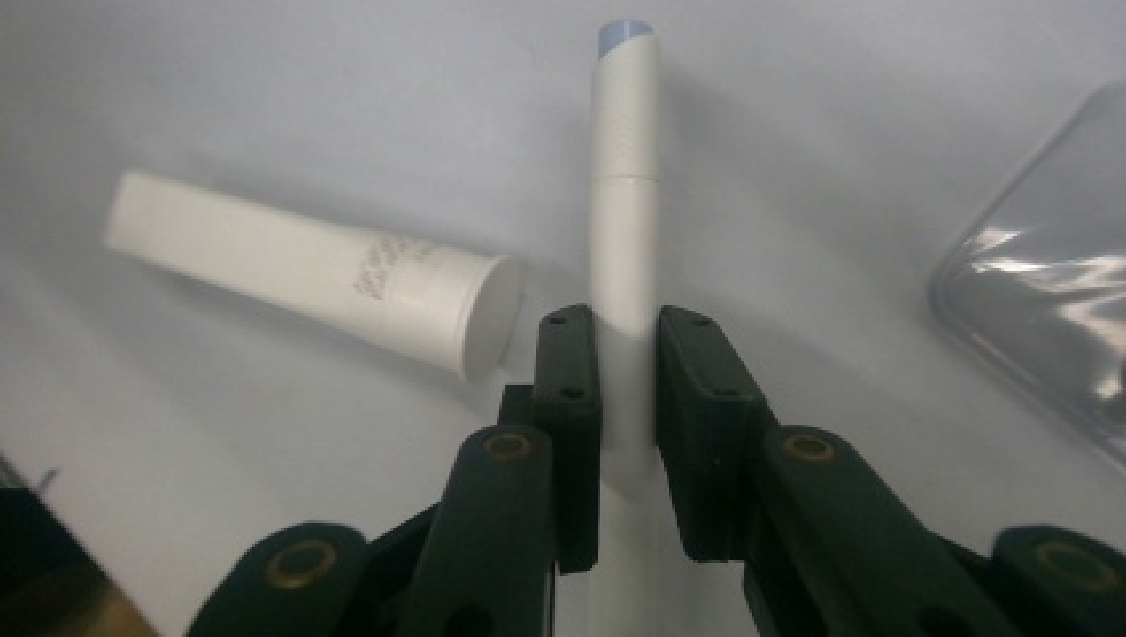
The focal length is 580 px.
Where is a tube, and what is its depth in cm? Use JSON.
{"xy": [415, 295], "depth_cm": 10.9}
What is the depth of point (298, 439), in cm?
13.6
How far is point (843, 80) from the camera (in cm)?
12.3
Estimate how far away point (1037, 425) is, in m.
0.11
